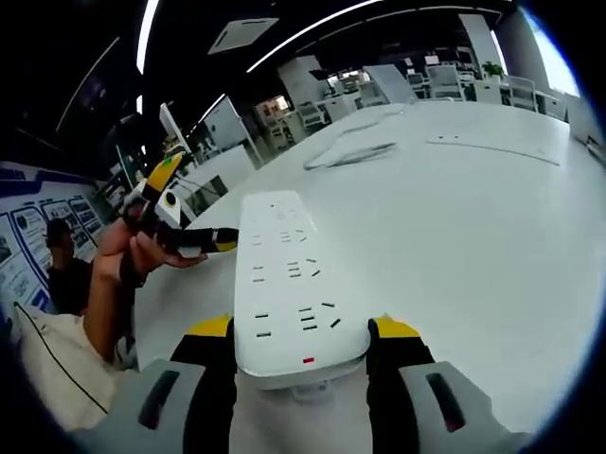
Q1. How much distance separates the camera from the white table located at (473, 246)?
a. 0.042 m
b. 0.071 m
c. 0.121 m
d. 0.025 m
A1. c

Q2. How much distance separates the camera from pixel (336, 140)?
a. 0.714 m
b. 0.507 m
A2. b

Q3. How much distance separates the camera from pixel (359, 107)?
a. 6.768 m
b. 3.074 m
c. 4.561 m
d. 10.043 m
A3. b

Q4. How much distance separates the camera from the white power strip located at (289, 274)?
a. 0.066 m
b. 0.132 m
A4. b

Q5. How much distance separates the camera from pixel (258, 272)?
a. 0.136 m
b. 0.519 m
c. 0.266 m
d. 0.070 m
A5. a

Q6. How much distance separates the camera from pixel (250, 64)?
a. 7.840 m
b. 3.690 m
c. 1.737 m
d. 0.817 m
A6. b

